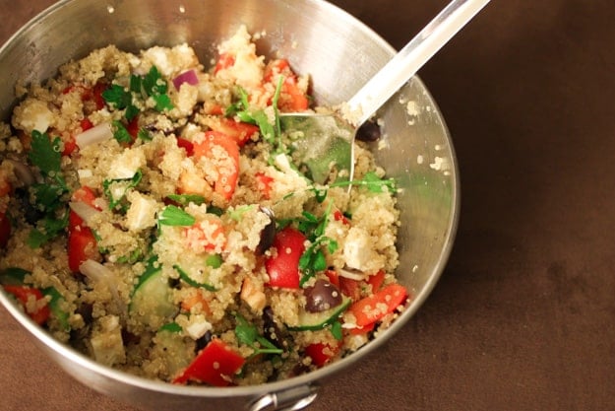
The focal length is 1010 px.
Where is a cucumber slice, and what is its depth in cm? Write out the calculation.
Position in the image: (153, 298)
Edges: (152, 259), (153, 328)
Span in pixels = √((153 - 152)² + (328 - 259)²) = 69 px
True span ≈ 2.9 cm
Distance = focal length × true span / span in pixels = 1010 × 2.9 / 69 = 42.4 cm
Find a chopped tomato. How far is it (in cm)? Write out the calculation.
Position in the image: (213, 366)
Edges: (173, 381), (239, 355)
Span in pixels = √((239 - 173)² + (381 - 355)²) = 71 px
True span ≈ 2.9 cm
Distance = focal length × true span / span in pixels = 1010 × 2.9 / 71 = 41.3 cm
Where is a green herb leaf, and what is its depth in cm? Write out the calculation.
Position in the image: (254, 338)
Edges: (235, 317), (281, 353)
Span in pixels = √((281 - 235)² + (353 - 317)²) = 58 px
True span ≈ 2.4 cm
Distance = focal length × true span / span in pixels = 1010 × 2.4 / 58 = 41.8 cm
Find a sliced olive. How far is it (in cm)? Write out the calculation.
Position in the image: (322, 297)
Edges: (305, 303), (339, 292)
Span in pixels = √((339 - 305)² + (303 - 292)²) = 36 px
True span ≈ 1.5 cm
Distance = focal length × true span / span in pixels = 1010 × 1.5 / 36 = 42.1 cm
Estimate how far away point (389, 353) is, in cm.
48.3
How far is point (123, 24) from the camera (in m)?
0.481
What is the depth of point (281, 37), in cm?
49.8
